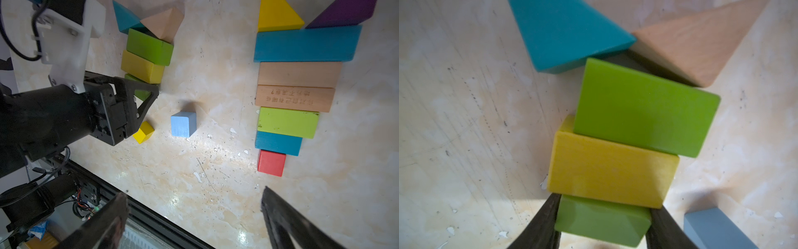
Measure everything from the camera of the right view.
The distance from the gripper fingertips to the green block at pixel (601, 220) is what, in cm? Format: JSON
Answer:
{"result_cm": 2.5}
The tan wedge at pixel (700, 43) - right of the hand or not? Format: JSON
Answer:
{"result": true}
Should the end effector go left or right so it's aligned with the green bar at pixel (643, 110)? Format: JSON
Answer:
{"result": "right"}
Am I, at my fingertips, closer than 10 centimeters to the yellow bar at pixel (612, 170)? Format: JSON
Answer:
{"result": true}
